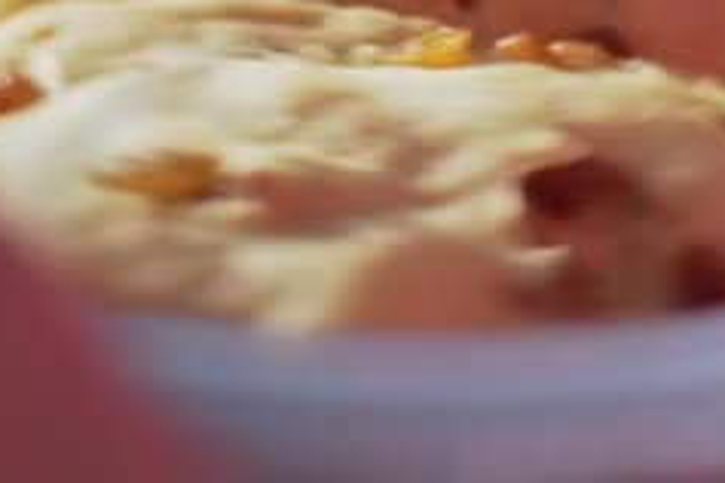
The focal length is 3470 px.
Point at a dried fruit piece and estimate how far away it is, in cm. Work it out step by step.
Pixel: (579, 191)
Endpoints: (521, 191), (643, 194)
Size in the image = √((643 − 521)² + (194 − 191)²) = 122 px
Actual size ≈ 1.5 cm
Depth = focal length × actual size ÷ size in the image = 3470 × 1.5 ÷ 122 = 42.7 cm
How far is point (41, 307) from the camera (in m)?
0.319
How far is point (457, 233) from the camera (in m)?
0.413
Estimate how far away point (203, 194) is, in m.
0.418
